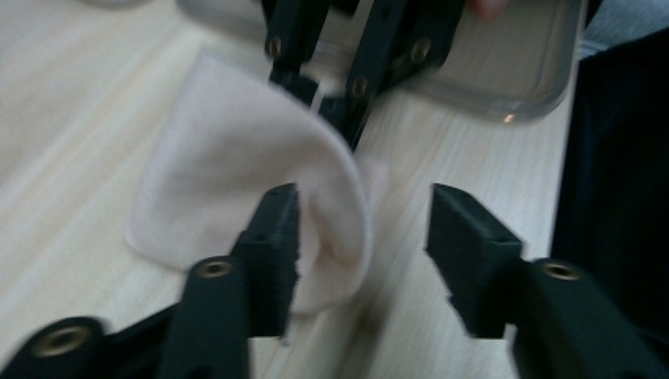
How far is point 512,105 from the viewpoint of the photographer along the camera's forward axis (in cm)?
16.8

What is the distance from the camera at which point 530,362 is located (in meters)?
0.065

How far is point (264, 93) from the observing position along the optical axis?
0.306 feet

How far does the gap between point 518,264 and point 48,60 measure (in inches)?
9.45

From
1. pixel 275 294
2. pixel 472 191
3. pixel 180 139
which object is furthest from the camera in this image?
pixel 472 191

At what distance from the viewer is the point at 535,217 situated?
145mm

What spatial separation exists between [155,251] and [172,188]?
3.4 cm

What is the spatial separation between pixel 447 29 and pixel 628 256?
0.465 feet

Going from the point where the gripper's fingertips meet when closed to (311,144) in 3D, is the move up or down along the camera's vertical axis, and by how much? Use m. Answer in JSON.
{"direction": "up", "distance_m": 0.020}

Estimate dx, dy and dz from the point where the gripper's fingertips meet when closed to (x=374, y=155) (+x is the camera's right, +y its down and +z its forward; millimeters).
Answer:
(9, -23, 45)

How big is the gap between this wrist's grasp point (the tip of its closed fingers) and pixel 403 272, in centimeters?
3.7

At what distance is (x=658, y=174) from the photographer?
167 mm

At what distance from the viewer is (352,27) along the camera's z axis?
0.639ft

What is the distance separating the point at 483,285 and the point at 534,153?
11.3 centimetres

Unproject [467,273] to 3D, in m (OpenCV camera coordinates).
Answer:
(0.030, 0.019, 0.076)

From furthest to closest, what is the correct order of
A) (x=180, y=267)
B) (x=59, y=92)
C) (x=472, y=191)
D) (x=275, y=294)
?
(x=59, y=92) → (x=472, y=191) → (x=180, y=267) → (x=275, y=294)

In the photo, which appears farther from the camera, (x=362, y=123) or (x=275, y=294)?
(x=362, y=123)

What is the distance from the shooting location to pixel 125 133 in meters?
0.163

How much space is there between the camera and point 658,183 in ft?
0.542

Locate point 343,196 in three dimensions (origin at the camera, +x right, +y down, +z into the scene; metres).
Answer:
(0.002, 0.002, 0.097)

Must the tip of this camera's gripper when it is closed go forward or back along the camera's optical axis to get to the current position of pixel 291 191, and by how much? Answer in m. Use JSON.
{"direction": "back", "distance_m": 0.026}

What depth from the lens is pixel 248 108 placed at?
9.5 centimetres

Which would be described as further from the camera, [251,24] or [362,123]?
[251,24]

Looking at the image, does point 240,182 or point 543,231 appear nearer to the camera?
point 240,182

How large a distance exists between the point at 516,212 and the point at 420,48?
84mm

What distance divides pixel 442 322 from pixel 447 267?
0.053 meters

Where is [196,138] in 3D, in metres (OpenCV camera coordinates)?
(-0.041, -0.015, 0.101)
